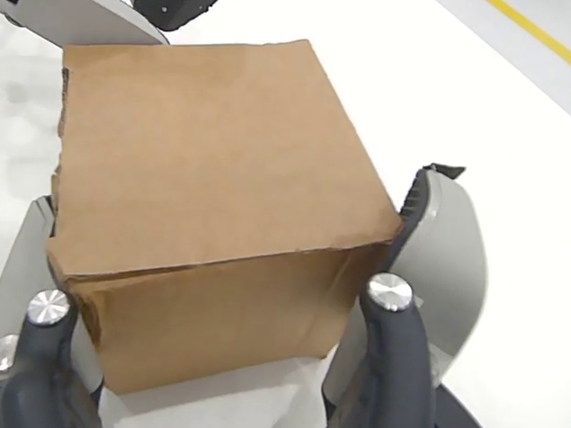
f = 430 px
### Ignore everything else; how wide is the carton @ column 202, row 158 in centimeters?
8.1 cm

### camera to the carton @ column 202, row 158 distance pls
[centimeters]
I'd say 11.1 cm.

